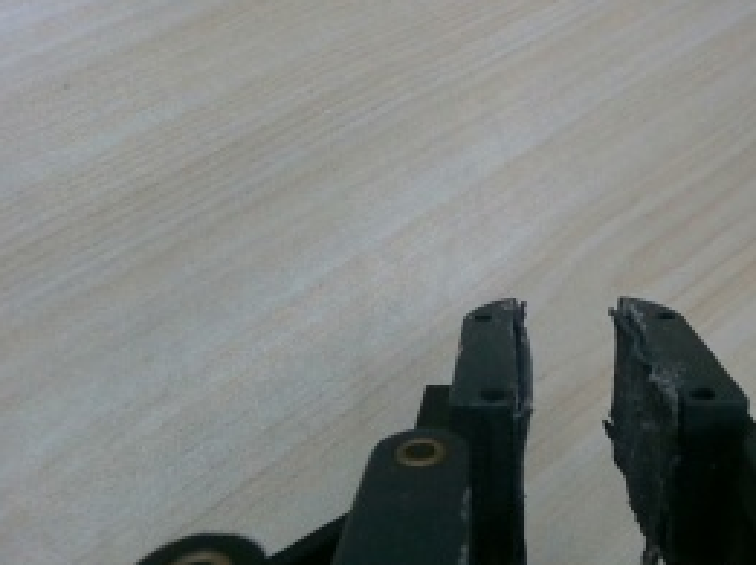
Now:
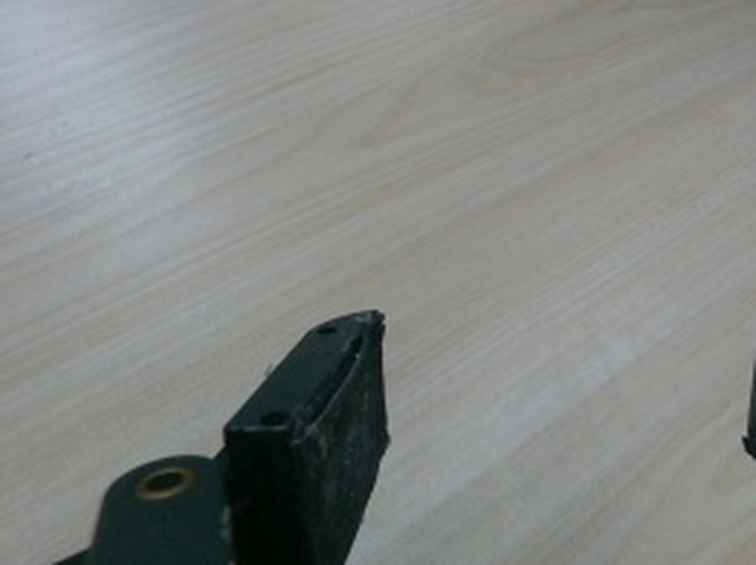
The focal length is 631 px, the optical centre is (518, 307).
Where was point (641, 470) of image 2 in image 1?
[536, 264]
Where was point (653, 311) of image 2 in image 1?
[562, 91]
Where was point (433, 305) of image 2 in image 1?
[294, 63]
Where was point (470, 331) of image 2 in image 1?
[341, 98]
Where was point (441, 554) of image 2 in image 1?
[298, 348]
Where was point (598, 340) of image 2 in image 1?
[496, 119]
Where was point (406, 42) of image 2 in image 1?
out of view
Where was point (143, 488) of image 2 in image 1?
on the gripper
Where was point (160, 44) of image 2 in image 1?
out of view
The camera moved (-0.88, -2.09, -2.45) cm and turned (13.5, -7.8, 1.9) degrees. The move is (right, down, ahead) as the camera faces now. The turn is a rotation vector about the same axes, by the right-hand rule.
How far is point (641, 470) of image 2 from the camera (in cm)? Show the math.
Match in image 1: (536, 264)
Lens distortion: small
Corrected for the turn = (536, 264) rotated by (-13.5, 7.8, -1.9) degrees = (625, 412)
Disparity in y = 412 - 470 = -58 px
Pixels from centre = 412 - 307 = 105 px
Depth = (focal length * move down - pixels from centre * move ahead) / disparity = (631 * (-2.09) - 105 * (-2.45)) / (-58) = (-1318.79 - (-257.25)) / (-58) = -1061.54 / (-58) = 18.3 cm
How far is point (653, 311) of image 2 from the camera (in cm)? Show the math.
Match in image 1: (562, 91)
Lens distortion: small
Corrected for the turn = (562, 91) rotated by (-13.5, 7.8, -1.9) degrees = (641, 243)
Disparity in y = 243 - 311 = -68 px
Pixels from centre = 243 - 307 = -64 px
Depth = (focal length * move down - pixels from centre * move ahead) / disparity = (631 * (-2.09) - (-64) * (-2.45)) / (-68) = (-1318.79 - 156.8) / (-68) = -1475.59 / (-68) = 21.7 cm
